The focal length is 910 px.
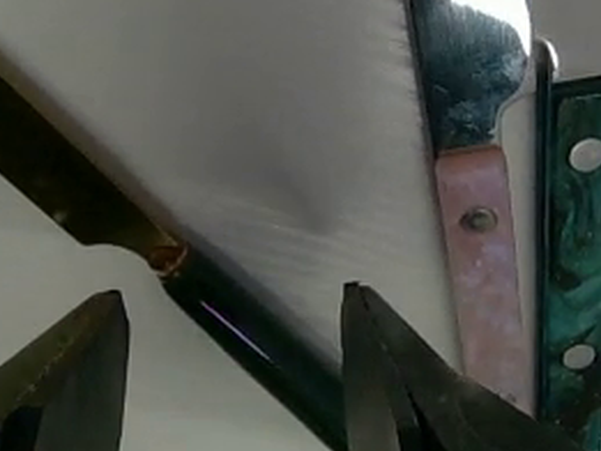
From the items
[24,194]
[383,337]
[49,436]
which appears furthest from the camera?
[24,194]

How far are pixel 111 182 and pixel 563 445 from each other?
92 mm

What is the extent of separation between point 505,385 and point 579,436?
0.02 meters

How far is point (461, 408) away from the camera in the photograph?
9.2 centimetres

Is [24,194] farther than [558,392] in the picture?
No

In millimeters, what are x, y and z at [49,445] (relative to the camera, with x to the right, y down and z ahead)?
(-25, 22, 91)

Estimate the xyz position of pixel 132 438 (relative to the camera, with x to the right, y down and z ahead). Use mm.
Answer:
(-36, 45, 193)

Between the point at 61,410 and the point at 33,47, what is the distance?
0.210 feet

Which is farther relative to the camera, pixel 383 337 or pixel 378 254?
pixel 378 254

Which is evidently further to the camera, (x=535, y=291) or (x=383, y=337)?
(x=535, y=291)

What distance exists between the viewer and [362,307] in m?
0.13

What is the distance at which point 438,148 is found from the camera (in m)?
0.15

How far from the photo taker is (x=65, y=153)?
147 mm

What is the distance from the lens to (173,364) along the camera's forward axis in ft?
0.59

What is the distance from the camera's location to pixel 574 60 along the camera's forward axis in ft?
0.47

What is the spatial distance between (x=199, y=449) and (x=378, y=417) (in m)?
0.11

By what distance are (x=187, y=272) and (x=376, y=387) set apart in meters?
0.07

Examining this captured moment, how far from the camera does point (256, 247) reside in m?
0.16

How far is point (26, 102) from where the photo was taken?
0.14m

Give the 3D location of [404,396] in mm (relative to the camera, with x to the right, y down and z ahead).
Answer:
(11, 18, 95)

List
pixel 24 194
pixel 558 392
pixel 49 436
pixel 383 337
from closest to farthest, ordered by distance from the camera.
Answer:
pixel 49 436 → pixel 383 337 → pixel 24 194 → pixel 558 392

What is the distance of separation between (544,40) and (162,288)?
8.0 cm

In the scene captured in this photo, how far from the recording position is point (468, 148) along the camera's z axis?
150 mm
